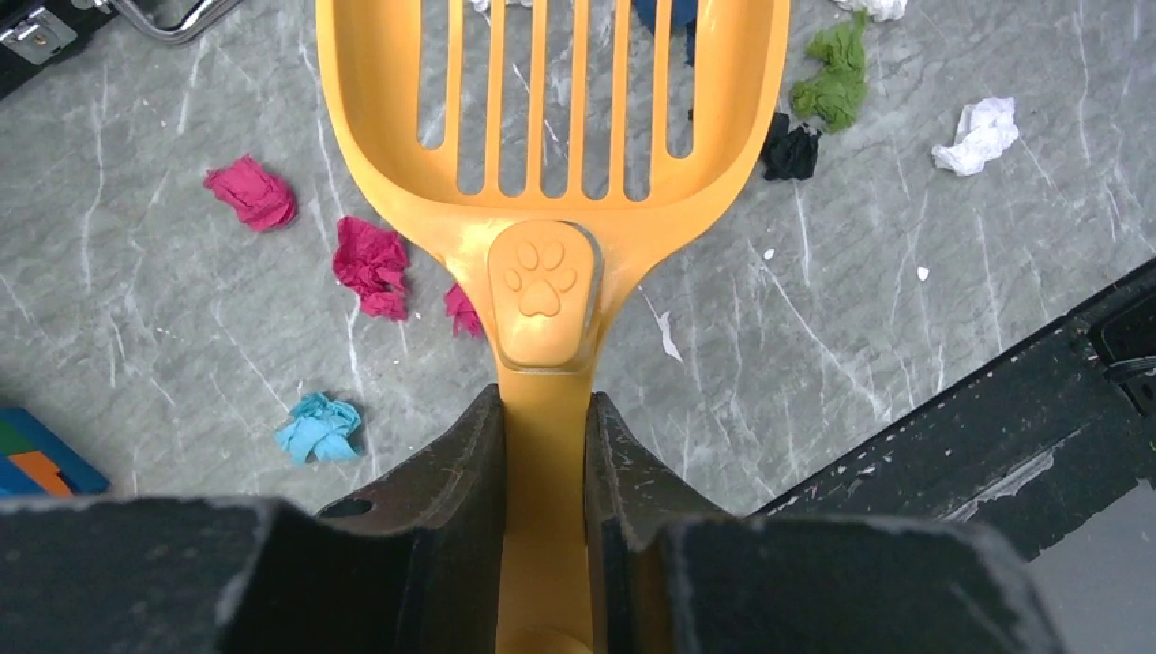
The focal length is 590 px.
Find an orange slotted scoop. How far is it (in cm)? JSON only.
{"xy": [547, 258], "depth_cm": 11.3}
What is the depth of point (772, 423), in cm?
36.6
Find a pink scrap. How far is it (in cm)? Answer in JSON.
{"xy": [254, 191], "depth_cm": 32.4}
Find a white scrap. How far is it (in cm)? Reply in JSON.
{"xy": [984, 132], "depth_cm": 37.7}
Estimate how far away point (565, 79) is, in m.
0.37
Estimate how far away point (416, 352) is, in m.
0.35
